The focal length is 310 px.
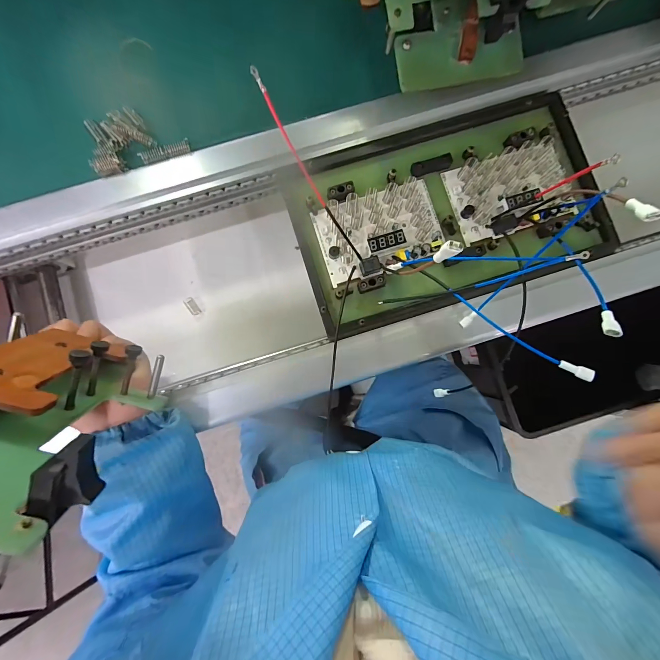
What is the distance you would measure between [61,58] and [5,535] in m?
0.451

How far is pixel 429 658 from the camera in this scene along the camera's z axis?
0.142 meters

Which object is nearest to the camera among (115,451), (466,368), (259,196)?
(115,451)

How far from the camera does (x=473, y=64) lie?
0.321m

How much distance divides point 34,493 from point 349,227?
1.058ft

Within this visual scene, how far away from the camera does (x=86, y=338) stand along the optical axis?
0.274 meters

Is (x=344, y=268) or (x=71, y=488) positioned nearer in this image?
(x=71, y=488)

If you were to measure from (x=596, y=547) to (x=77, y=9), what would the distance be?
654mm

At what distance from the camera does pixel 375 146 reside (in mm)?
362

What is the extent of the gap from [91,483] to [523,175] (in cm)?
46.8

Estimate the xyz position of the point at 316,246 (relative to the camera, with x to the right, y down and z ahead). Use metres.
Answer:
(-0.015, -0.094, 0.351)

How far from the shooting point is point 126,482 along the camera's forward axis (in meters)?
0.264

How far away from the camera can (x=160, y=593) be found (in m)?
0.287

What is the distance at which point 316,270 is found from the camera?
1.137ft

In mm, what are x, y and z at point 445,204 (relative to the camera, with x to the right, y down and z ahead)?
(132, -144, 356)

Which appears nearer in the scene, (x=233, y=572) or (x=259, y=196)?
(x=233, y=572)

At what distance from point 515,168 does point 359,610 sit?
0.430m

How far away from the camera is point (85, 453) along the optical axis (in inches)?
6.13

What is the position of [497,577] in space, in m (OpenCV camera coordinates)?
(0.109, 0.161, 0.203)

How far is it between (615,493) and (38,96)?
58.5 cm

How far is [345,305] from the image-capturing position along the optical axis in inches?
13.60

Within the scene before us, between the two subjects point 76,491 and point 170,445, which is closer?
point 76,491

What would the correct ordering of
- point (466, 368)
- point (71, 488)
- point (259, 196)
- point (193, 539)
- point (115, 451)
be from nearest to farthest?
point (71, 488)
point (115, 451)
point (193, 539)
point (259, 196)
point (466, 368)
